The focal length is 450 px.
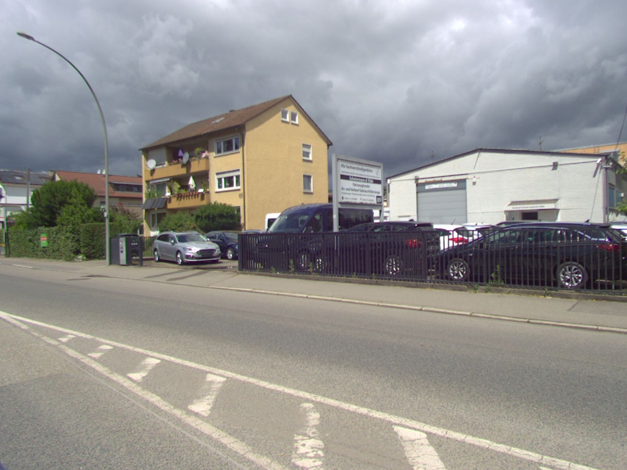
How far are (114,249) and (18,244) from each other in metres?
13.6

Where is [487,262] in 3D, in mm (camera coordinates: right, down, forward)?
(3985, 609, 10142)

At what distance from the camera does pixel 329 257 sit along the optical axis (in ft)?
43.2

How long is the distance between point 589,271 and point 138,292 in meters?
11.0

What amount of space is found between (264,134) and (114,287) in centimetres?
2336

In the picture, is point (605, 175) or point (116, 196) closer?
point (605, 175)

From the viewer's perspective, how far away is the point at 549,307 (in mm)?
8196

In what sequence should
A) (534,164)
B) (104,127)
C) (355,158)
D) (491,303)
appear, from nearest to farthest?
1. (491,303)
2. (355,158)
3. (104,127)
4. (534,164)

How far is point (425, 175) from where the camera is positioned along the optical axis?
33.5 m

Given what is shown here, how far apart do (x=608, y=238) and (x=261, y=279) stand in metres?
9.41

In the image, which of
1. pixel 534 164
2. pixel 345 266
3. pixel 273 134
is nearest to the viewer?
pixel 345 266

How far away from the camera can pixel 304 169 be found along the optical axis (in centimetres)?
3858

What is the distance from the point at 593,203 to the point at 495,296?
2129cm

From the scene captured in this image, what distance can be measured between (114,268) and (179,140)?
66.2ft

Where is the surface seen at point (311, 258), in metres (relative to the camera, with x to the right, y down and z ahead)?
(-0.05, 0.68, 13.61)

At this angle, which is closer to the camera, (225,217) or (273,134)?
(225,217)

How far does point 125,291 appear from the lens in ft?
40.6

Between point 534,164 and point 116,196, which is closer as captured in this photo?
point 534,164

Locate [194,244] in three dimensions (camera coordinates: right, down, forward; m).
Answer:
(-5.33, 0.43, 20.37)

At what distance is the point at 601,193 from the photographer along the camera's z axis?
26.0 m

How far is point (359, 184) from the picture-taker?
47.7 ft

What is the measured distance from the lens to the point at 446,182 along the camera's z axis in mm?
32540

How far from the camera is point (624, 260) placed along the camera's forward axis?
8.40m
